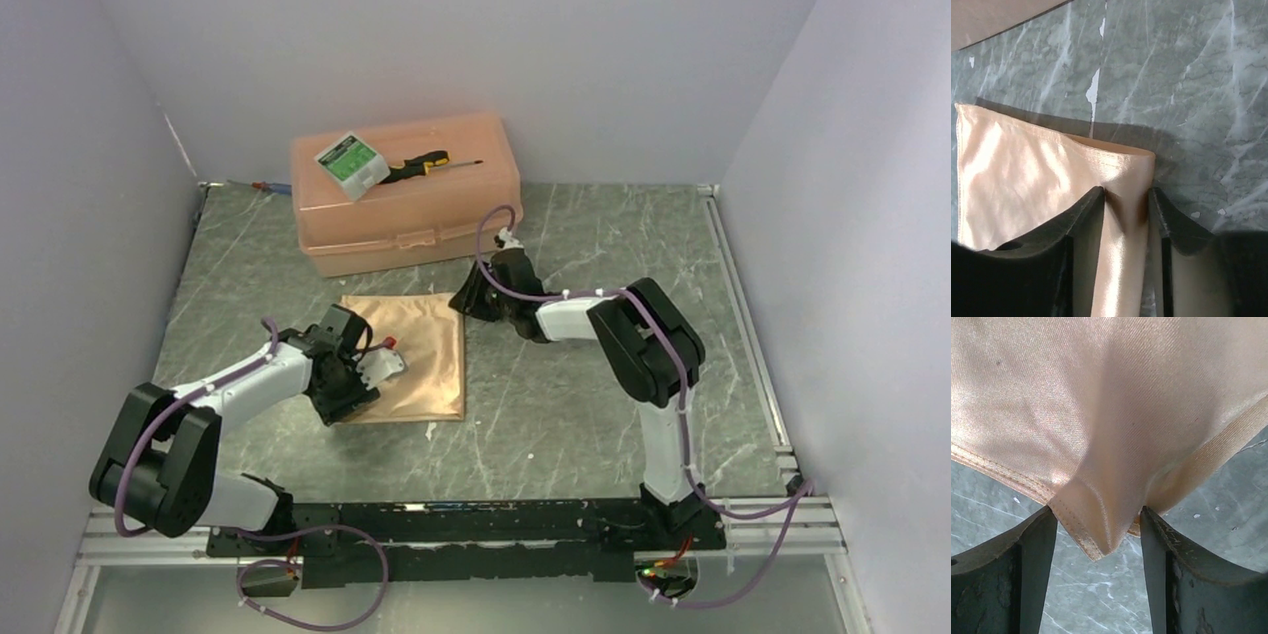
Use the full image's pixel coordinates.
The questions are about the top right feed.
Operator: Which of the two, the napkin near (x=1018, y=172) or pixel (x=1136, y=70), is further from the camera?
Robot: napkin near (x=1018, y=172)
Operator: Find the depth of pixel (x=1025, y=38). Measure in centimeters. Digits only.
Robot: 22.9
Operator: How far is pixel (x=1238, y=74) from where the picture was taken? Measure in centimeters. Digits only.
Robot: 11.8
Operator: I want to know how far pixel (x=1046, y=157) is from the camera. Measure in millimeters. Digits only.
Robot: 210
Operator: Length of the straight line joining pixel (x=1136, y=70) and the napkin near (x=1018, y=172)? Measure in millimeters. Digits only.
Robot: 137
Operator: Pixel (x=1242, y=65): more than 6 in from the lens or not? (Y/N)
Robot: N.
